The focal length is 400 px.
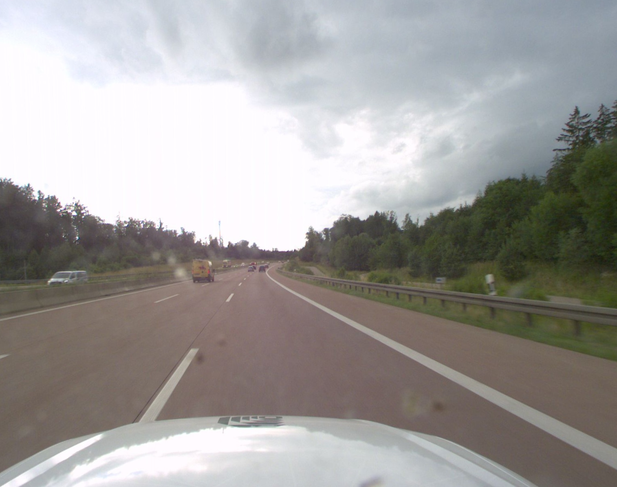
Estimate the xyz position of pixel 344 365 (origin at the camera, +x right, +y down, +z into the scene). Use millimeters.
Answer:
(493, 1876, 6185)

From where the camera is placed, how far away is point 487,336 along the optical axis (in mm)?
9013

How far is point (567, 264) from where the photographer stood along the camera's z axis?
4294 centimetres

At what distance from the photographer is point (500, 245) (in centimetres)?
6043

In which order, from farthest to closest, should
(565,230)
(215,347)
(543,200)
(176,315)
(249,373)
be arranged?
(543,200) → (565,230) → (176,315) → (215,347) → (249,373)

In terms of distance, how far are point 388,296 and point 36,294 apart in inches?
620

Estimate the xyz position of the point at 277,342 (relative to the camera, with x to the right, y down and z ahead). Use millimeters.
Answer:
(-714, 2021, 8036)

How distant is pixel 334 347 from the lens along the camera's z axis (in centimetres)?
761

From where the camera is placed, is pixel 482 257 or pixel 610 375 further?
pixel 482 257

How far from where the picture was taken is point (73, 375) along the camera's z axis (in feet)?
17.2

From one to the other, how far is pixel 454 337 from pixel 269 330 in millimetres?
4099

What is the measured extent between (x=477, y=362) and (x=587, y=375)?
1312 millimetres

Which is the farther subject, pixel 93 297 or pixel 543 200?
pixel 543 200

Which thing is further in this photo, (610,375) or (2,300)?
(2,300)

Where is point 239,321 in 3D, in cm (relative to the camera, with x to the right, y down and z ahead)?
(-210, 225, 1130)

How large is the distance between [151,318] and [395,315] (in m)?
7.73

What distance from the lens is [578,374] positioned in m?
6.00

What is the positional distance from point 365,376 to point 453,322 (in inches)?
258

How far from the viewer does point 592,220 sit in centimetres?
4179

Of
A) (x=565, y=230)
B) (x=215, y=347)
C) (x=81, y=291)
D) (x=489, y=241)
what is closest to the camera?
(x=215, y=347)

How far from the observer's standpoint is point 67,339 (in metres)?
8.03

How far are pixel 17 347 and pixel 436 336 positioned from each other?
880 cm

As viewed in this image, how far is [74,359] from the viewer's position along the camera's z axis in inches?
247
